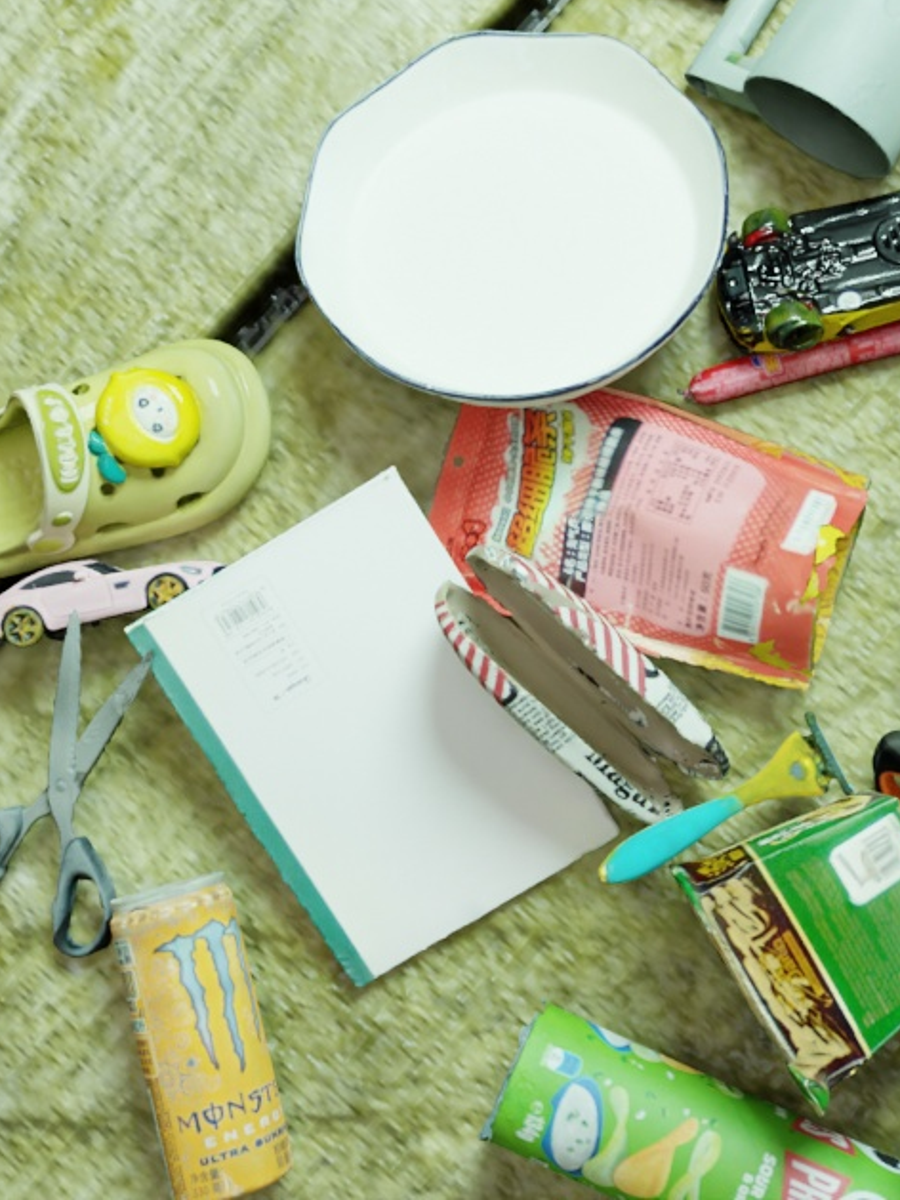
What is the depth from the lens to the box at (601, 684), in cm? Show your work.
Opposite edges: (467, 556), (724, 775)
Real size parallel to the image plane: about 15.7 cm
Size in the image = sqrt((724 - 467)^2 + (775 - 556)^2) = 338 px
Focal length: about 1750 px
Depth = focal length * real size / size in the image = 1750 * 15.7 / 338 = 81.3 cm
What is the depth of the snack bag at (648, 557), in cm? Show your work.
Opposite edges: (448, 450), (837, 596)
Real size parallel to the image plane: about 20.0 cm
Size in the image = sqrt((837 - 448)^2 + (596 - 450)^2) = 415 px
Depth = focal length * real size / size in the image = 1750 * 20.0 / 415 = 84.3 cm
